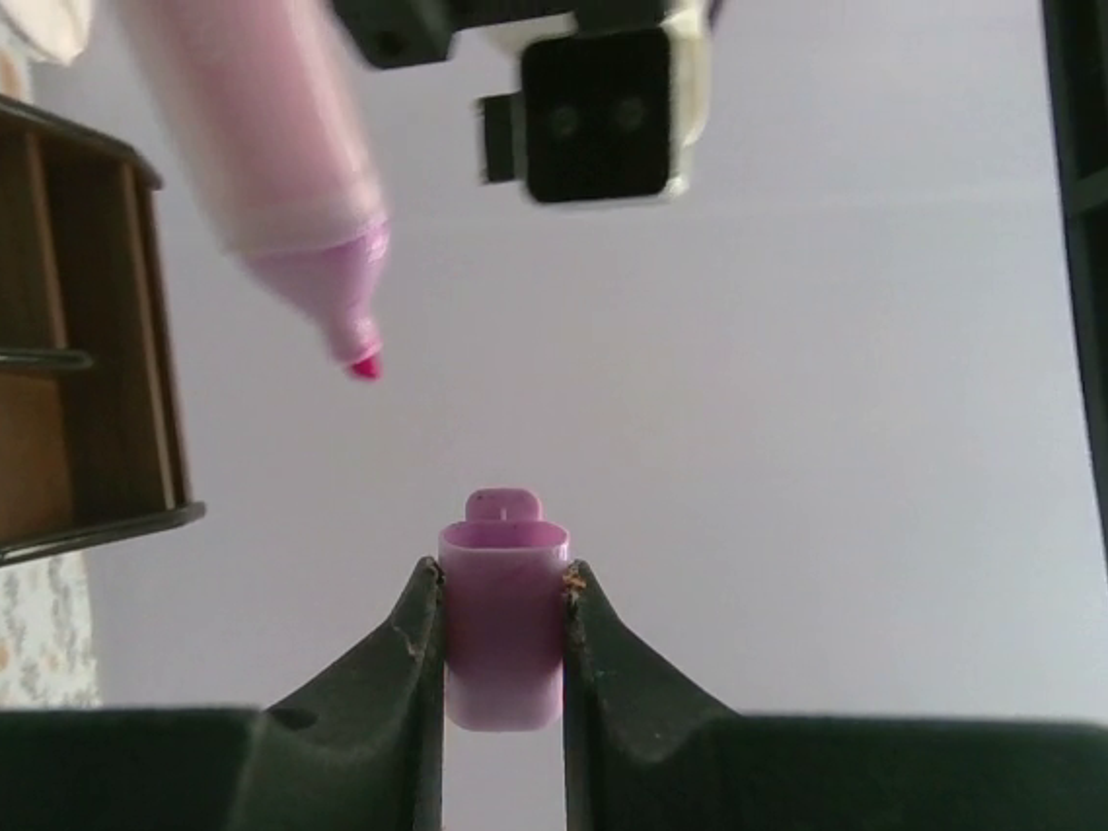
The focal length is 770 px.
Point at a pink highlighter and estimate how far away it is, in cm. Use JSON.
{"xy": [246, 78], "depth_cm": 8.5}
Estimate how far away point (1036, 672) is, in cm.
75.4
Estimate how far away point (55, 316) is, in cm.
32.7
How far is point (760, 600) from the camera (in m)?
0.711
